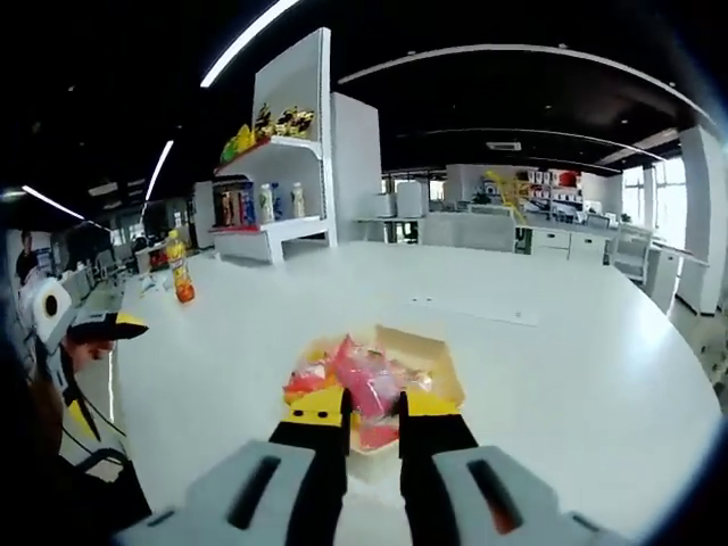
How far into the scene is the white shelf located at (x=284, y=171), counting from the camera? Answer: 112.7 centimeters
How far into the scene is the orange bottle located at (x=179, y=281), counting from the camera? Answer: 53.7 centimeters
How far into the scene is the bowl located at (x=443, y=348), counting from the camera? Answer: 29.8 centimeters
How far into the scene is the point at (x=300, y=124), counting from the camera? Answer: 95.3 centimeters
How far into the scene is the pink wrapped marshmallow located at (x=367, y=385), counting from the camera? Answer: 9.6 centimeters
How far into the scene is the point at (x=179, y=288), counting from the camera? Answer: 54.1 centimeters
